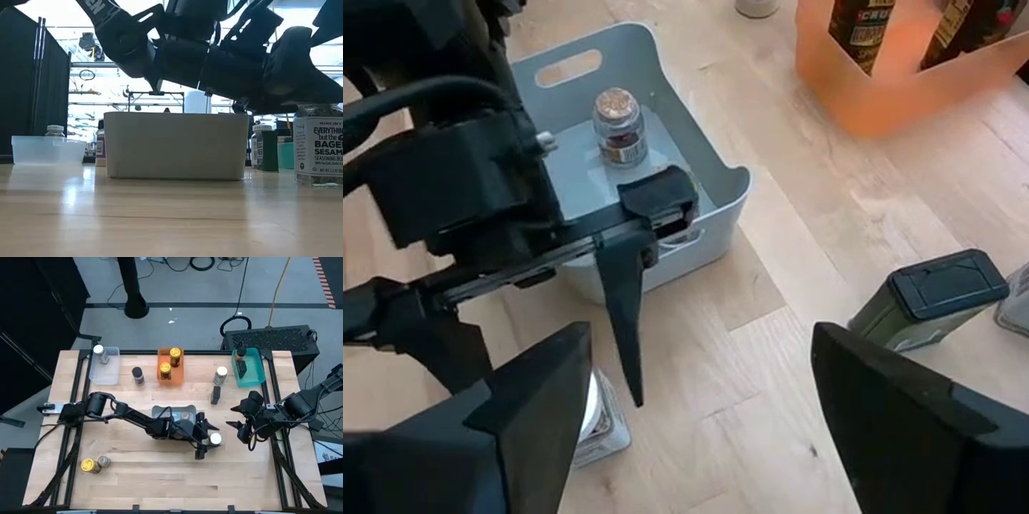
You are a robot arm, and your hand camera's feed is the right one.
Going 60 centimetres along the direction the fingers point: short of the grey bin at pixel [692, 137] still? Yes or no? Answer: No
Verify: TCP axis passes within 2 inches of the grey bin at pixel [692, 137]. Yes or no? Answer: Yes
